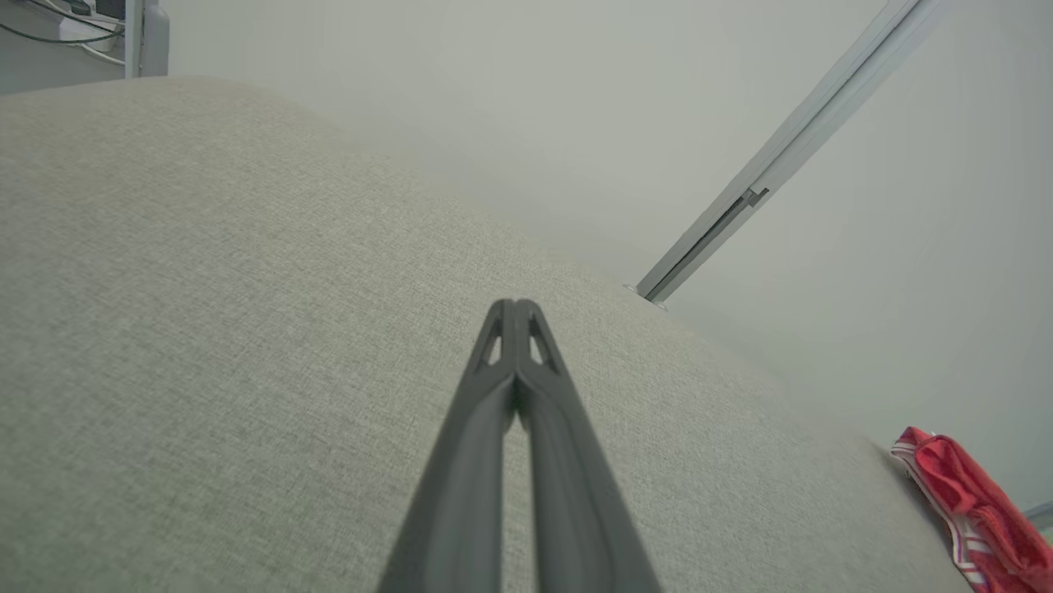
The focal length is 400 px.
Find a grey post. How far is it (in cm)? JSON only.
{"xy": [790, 140], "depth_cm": 61.3}
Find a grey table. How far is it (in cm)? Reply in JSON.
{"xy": [206, 329], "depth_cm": 18.4}
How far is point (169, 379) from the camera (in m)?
0.162
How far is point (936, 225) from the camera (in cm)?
63.0
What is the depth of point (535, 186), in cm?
71.8
